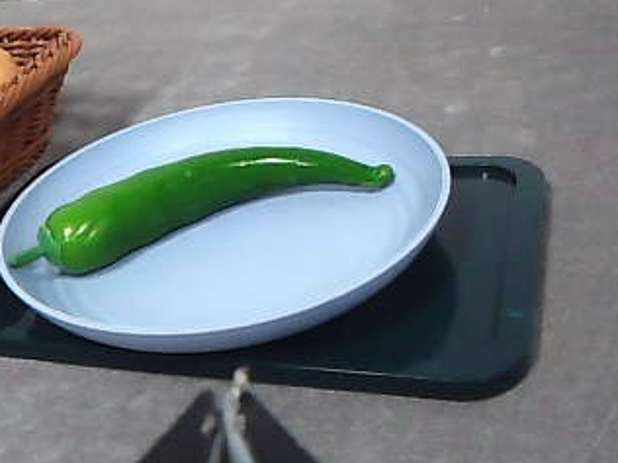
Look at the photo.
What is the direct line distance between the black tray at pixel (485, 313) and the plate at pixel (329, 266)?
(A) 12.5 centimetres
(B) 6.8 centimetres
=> (B) 6.8 centimetres
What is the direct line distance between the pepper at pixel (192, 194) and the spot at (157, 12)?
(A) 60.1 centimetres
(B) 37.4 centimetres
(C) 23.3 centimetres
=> (B) 37.4 centimetres
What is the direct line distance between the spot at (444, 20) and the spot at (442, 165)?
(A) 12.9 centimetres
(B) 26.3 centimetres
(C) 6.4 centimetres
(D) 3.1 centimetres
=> (B) 26.3 centimetres
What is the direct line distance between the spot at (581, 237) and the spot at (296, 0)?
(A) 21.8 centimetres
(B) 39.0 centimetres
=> (B) 39.0 centimetres
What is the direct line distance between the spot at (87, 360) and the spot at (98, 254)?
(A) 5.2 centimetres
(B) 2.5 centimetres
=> (A) 5.2 centimetres
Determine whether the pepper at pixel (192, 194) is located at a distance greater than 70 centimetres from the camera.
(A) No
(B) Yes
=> (A) No
